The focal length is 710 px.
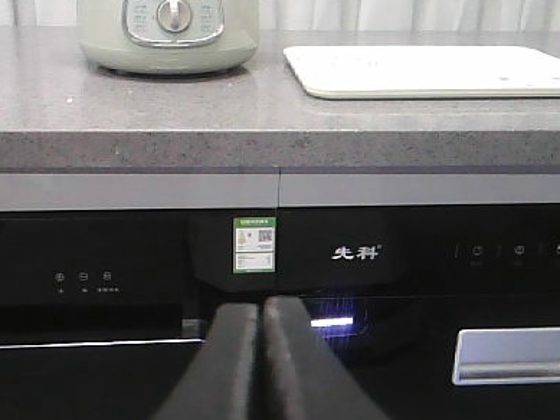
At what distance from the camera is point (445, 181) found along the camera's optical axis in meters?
0.75

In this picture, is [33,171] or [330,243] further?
[330,243]

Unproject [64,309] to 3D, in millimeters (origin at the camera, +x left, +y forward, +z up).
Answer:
(231, 765, -107)

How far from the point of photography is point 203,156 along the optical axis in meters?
0.70

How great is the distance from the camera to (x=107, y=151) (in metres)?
0.69

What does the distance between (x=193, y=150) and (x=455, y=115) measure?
0.28 meters

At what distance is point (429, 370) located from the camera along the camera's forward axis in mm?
850

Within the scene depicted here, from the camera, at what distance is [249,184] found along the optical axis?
73.2 centimetres

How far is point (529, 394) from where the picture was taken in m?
0.88

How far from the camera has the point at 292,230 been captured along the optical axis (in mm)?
761

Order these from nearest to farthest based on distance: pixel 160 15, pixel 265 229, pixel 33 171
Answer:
pixel 33 171, pixel 265 229, pixel 160 15

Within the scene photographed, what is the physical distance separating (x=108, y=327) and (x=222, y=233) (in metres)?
0.16

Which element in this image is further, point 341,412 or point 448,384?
point 448,384

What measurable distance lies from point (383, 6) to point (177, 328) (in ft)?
2.54

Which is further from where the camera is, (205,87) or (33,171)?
(205,87)

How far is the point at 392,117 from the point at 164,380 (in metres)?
0.38

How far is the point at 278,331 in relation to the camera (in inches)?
4.24

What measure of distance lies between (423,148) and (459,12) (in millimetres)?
687

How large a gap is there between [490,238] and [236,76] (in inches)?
14.53

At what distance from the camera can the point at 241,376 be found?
9.3cm

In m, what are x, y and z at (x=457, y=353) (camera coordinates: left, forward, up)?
(-0.203, 0.845, -0.164)

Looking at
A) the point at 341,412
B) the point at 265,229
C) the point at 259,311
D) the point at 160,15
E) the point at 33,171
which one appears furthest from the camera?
the point at 160,15

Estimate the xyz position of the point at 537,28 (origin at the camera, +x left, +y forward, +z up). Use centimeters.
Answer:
(-47.9, 134.0, 34.1)
